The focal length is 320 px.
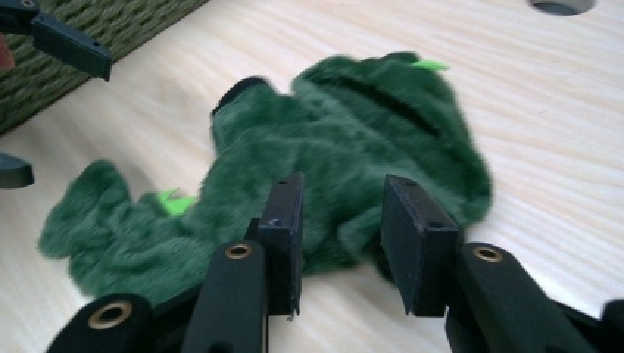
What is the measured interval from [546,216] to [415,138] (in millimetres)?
83

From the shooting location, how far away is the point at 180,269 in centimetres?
16.1

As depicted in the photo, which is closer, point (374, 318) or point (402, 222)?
point (402, 222)

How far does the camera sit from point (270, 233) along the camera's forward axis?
70 millimetres

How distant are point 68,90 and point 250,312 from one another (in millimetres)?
339

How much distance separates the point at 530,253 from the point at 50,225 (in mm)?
277

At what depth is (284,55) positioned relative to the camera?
0.917 feet

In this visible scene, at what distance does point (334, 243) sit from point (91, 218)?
152 millimetres

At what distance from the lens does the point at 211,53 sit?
295 millimetres

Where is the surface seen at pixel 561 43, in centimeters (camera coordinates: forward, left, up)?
(24.0, -18.9, 10.1)

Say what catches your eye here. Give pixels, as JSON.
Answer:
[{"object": "garment", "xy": [353, 147]}]

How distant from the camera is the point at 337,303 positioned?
0.549ft

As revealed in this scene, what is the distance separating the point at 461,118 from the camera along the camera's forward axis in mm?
191

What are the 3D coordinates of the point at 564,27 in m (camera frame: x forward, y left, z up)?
(0.249, -0.198, 0.117)

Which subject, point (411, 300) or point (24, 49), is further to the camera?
point (24, 49)

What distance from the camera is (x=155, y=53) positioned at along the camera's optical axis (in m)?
0.309

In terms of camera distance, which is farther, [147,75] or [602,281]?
[147,75]

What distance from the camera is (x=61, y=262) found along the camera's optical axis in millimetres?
204
